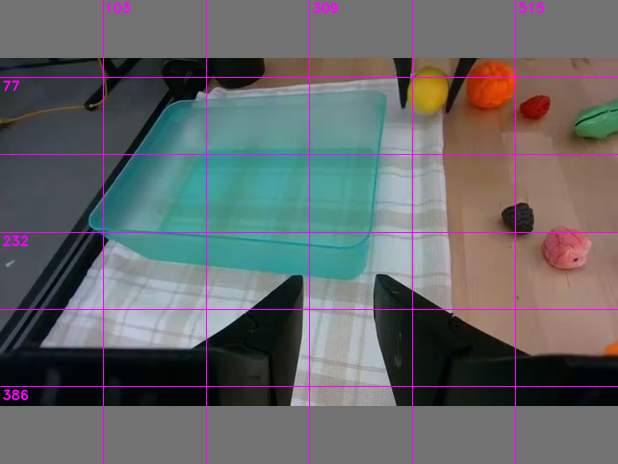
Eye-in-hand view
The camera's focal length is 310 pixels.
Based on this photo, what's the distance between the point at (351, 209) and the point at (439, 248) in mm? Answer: 92 mm
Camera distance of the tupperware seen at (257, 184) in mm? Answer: 360 mm
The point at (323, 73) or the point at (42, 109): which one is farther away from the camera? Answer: The point at (42, 109)
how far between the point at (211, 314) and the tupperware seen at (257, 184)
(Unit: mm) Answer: 155 mm
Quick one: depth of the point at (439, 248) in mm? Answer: 269 mm
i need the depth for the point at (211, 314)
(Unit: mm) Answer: 280 mm
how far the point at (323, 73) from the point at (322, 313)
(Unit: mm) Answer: 378 mm
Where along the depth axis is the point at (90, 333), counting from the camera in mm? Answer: 291 mm
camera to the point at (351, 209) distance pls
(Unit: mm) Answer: 315 mm
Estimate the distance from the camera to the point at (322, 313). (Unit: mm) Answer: 263 mm
